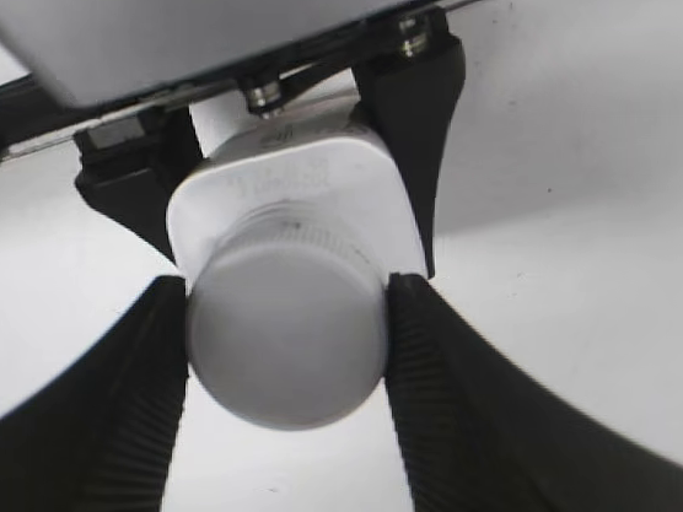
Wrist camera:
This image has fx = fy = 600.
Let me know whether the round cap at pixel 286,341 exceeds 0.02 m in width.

yes

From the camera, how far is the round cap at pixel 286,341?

11.2 cm

